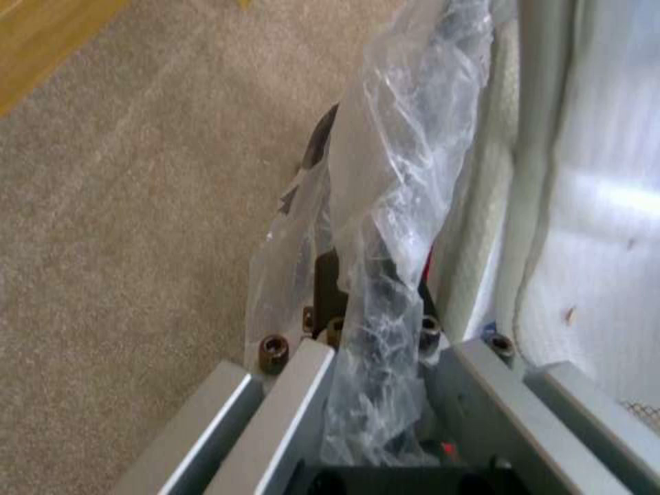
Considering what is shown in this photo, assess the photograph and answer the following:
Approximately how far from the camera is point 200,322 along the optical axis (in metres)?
0.449

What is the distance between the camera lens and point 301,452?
7.7 cm

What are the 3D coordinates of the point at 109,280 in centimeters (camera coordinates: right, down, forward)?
(-27.2, 2.8, 41.3)

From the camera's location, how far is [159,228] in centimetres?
45.1

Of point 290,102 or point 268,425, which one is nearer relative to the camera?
point 268,425

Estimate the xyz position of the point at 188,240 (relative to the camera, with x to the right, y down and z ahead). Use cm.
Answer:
(-19.3, -1.0, 46.3)

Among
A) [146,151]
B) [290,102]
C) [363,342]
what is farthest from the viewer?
[290,102]

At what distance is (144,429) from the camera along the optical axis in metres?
0.397

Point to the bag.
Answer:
(385, 207)

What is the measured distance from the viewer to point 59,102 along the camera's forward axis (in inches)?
17.20

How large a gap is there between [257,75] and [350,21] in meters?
0.270

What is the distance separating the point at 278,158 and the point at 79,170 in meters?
0.274

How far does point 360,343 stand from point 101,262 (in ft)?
1.401

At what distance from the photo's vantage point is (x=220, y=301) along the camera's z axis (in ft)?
1.526

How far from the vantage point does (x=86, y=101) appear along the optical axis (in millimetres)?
451

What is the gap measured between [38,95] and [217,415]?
1.732ft

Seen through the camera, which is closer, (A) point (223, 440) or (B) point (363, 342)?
(A) point (223, 440)

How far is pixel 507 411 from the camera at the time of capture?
74 mm
